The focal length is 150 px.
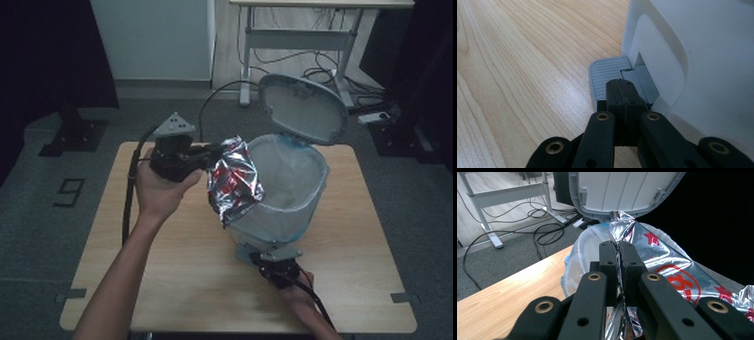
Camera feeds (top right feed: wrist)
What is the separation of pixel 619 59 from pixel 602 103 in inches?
2.28

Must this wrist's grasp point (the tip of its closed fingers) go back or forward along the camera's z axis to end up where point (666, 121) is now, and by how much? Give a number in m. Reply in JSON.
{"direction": "back", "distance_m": 0.046}

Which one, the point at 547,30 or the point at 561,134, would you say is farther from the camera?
the point at 547,30

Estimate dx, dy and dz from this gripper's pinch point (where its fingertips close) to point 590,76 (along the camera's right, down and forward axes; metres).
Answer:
(-0.021, -0.013, 0.016)

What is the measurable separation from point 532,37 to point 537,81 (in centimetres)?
6.4

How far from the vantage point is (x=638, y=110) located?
76 millimetres

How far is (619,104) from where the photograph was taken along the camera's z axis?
7.6 centimetres

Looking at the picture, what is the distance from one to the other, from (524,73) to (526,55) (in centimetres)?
2.3

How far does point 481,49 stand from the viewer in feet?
0.494

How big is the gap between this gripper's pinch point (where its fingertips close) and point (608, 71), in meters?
0.019

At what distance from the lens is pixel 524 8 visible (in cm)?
20.3

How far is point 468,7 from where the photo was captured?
0.192 metres

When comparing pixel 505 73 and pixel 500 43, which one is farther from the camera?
pixel 500 43

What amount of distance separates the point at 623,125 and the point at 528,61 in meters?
0.117

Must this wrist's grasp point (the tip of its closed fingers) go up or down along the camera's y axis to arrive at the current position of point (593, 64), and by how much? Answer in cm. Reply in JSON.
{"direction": "up", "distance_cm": 2.3}

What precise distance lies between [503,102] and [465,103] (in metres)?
0.027

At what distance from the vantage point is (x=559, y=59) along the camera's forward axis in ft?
0.498

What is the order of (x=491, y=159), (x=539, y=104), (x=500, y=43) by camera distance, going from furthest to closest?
(x=500, y=43) → (x=539, y=104) → (x=491, y=159)

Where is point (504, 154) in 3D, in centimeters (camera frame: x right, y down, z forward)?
(-6.5, 4.6, 9.8)

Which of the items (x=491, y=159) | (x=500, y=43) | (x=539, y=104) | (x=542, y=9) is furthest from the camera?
(x=542, y=9)

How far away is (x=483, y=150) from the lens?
9.8cm

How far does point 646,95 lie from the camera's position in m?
0.100

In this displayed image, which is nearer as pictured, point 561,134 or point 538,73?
point 561,134

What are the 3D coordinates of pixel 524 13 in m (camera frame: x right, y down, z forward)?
(-0.106, -0.092, 0.196)

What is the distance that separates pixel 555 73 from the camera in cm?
14.1

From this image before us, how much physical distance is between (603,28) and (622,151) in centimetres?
14.6

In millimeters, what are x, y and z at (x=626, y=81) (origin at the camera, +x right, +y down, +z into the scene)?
(13, -1, 94)
